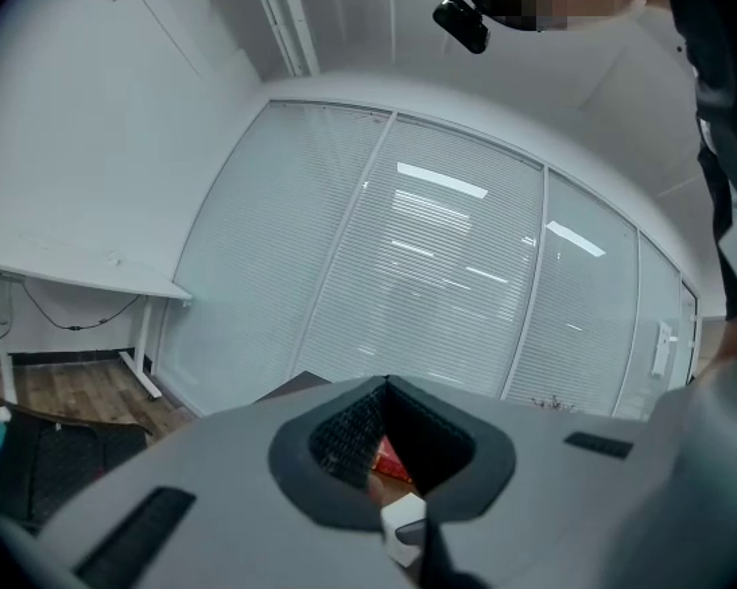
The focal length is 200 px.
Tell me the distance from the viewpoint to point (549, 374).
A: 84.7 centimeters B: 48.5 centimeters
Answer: A
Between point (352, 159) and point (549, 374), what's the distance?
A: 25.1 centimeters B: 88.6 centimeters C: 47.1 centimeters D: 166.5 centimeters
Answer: D
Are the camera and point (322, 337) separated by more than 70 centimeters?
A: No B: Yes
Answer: B
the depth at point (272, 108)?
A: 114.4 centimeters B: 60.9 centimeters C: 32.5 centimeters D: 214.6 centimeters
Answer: A
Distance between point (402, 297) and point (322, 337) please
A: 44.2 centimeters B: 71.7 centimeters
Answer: A
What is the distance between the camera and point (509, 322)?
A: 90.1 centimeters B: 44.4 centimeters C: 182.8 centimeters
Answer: A
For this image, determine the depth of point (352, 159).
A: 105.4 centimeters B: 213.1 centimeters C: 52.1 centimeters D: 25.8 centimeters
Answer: A
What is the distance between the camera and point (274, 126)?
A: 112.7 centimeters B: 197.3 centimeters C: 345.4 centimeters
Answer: A
